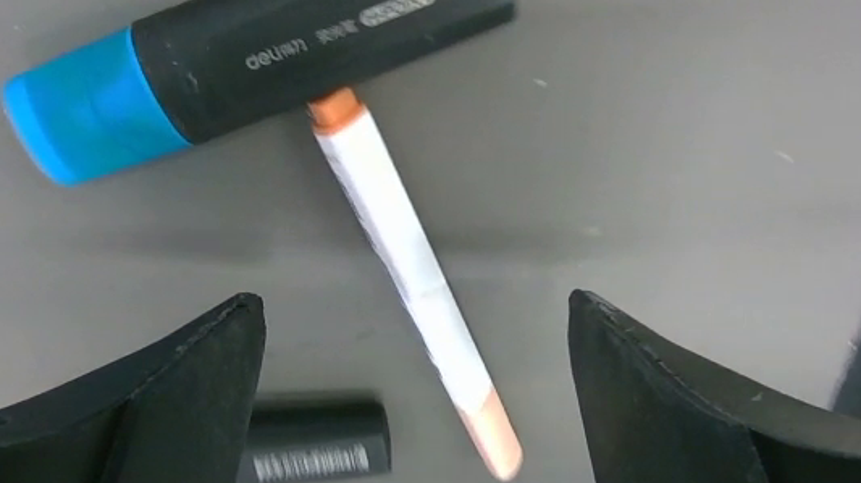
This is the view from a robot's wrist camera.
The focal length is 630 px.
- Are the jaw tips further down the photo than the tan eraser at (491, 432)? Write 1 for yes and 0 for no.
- 0
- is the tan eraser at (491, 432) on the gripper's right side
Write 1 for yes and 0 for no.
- 1
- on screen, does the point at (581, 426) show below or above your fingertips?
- below
